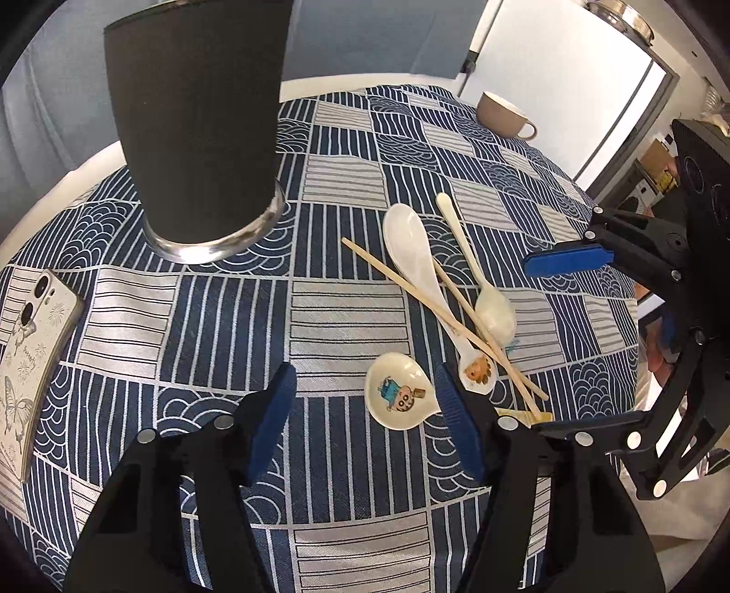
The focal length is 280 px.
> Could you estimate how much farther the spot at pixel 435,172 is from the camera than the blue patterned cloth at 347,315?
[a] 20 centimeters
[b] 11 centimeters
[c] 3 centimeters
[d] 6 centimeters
b
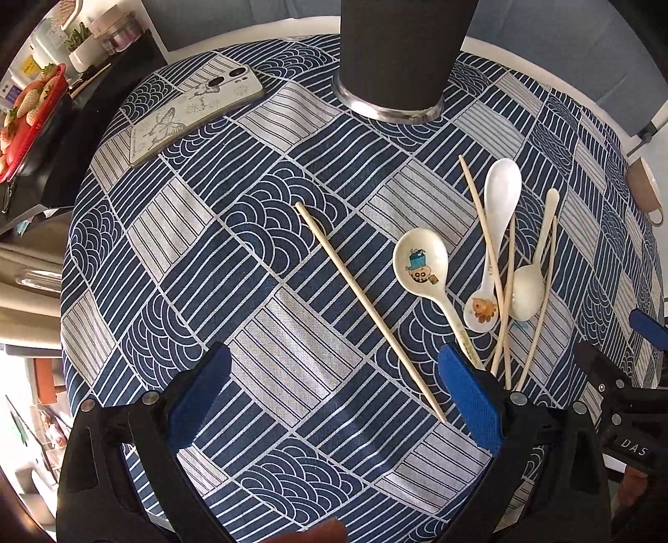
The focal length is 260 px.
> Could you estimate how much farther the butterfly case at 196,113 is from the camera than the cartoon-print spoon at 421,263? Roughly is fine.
3 centimeters
